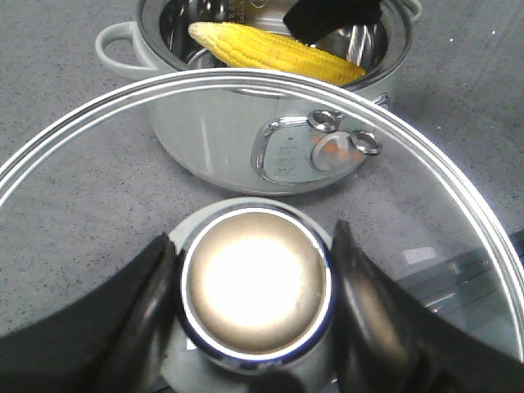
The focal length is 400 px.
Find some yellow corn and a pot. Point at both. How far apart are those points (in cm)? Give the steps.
Yellow corn: at (242, 45), depth ≈ 38.4 cm
Pot: at (164, 48), depth ≈ 31.3 cm
Offset in the image plane ≈ 6.3 cm
Depth offset = 38.4 − 31.3 = 7.1 cm
Distance = √(offset in the image plane² + depth offset²) = √(6.3² + 7.1²) = 9.5 cm
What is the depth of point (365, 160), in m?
0.43
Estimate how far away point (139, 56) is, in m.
0.33
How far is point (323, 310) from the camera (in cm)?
10.2
